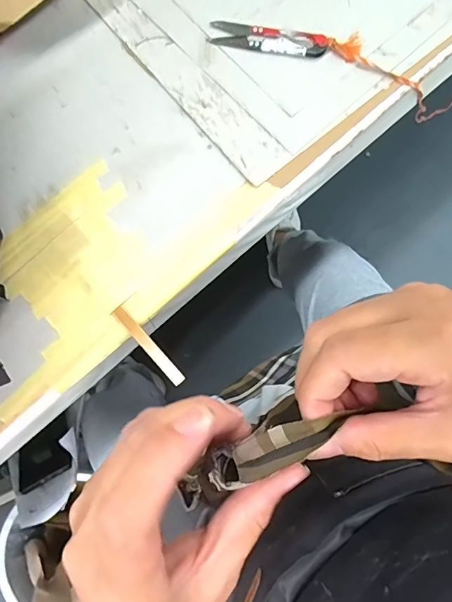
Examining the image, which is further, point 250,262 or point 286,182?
point 250,262

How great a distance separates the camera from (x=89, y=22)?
412mm

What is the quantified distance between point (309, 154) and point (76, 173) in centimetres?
20.1

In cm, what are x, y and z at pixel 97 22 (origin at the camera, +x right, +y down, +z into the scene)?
(-11.9, -25.9, 41.1)

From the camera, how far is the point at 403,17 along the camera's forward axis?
395 mm

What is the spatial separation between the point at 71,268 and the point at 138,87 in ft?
0.573

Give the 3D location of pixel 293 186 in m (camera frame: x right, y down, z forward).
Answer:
(0.058, -0.097, 0.379)

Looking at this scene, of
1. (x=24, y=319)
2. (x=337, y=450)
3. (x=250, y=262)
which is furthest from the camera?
(x=250, y=262)

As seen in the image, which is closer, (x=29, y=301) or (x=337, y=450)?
(x=337, y=450)

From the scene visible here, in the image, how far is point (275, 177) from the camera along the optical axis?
0.376 meters

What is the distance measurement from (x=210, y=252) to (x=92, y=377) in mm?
146

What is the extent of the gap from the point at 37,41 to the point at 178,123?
158 millimetres

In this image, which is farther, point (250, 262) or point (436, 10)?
point (250, 262)

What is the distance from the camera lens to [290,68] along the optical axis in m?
0.390

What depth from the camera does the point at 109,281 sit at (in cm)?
36.6

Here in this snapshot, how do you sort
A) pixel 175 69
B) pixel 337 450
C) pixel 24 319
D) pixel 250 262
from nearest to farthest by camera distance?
pixel 337 450 → pixel 24 319 → pixel 175 69 → pixel 250 262

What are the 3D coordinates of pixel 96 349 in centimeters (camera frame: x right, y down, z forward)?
(-10.5, 3.9, 35.9)

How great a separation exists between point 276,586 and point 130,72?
463 millimetres

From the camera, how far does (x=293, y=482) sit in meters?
0.180

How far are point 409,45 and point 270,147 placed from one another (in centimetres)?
15.3

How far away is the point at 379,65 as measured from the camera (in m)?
0.387

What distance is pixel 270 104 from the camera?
39.0 cm

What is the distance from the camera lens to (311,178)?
38.7cm
